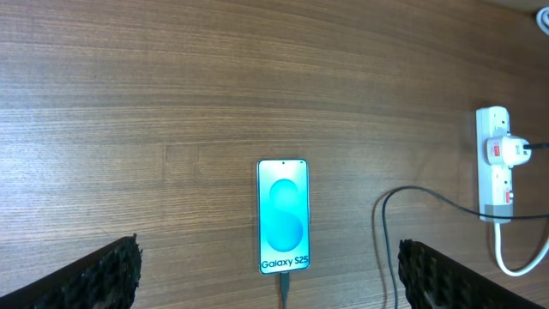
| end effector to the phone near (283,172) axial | 0.248 meters |
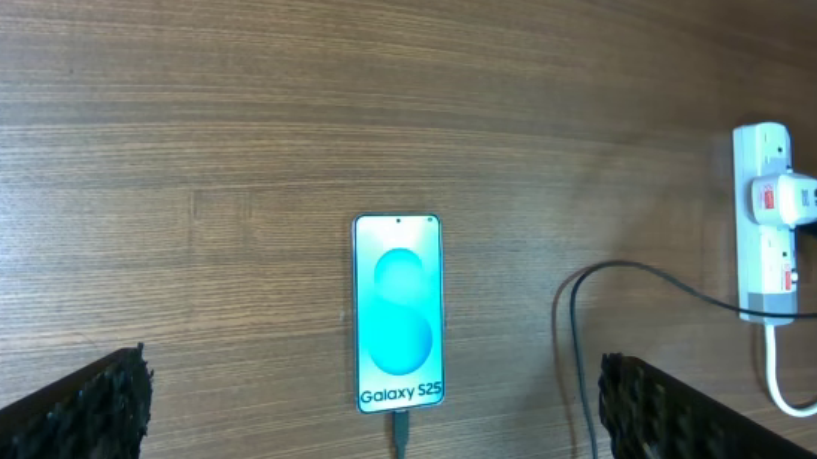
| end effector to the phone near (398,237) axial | 0.248 meters |
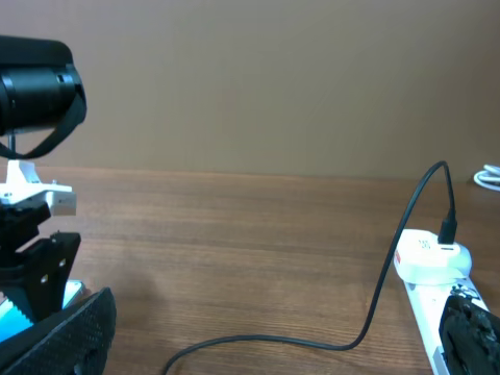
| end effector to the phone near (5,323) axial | 0.152 meters |
